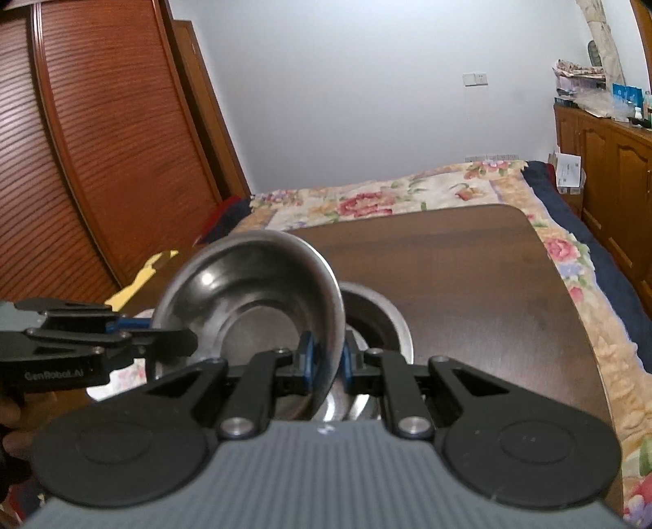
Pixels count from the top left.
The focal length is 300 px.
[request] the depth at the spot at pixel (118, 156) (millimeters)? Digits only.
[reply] 884
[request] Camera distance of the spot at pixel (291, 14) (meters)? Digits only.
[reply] 1.601
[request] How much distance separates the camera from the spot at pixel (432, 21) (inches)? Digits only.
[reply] 55.8
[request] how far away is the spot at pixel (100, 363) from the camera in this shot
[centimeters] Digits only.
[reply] 12.1
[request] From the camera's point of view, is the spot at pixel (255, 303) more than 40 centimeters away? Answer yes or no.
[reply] no
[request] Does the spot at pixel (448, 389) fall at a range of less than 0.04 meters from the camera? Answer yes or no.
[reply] no
